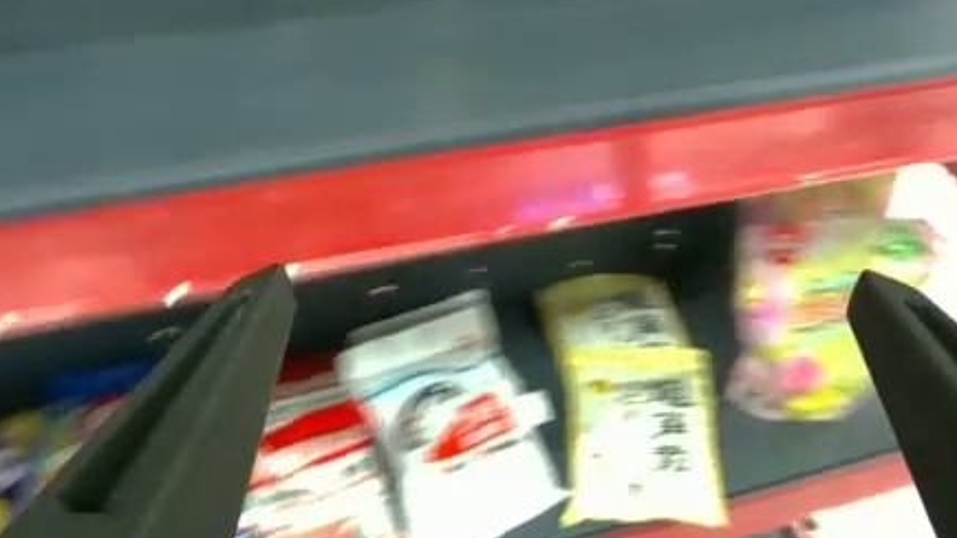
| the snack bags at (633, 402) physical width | 5.2 inches |
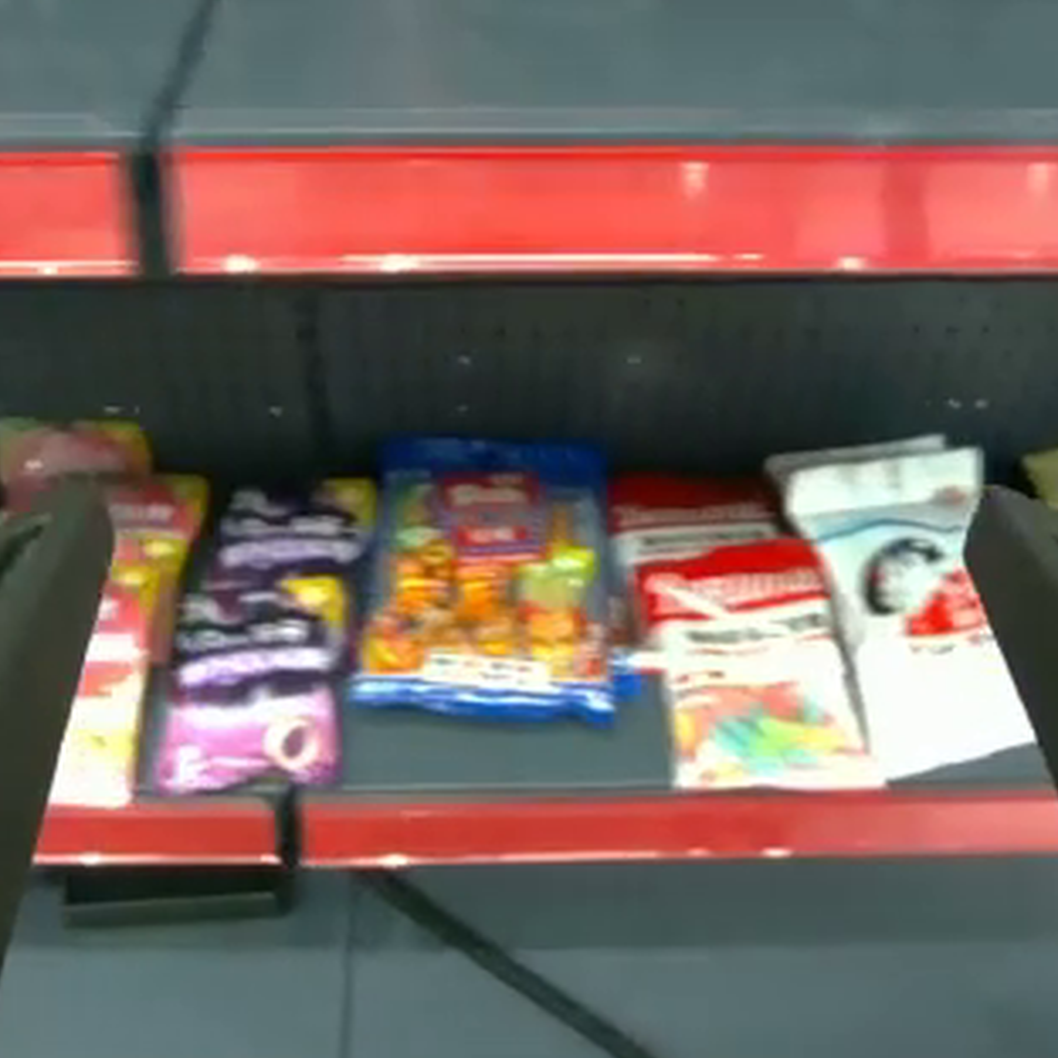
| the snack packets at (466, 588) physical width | 6.0 inches |
